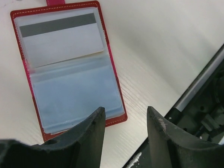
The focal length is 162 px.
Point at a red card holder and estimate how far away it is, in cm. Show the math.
Position in the image: (67, 67)
Edge pixels: (26, 75), (111, 54)
Size in the image = sqrt((111 - 26)^2 + (75 - 54)^2) = 88 px
Physical size ≈ 10.2 cm
Distance from the camera = focal length * physical size / size in the image = 162 * 10.2 / 88 = 18.8 cm
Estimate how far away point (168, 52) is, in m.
0.23
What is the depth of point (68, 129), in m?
0.19
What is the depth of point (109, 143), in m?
0.21
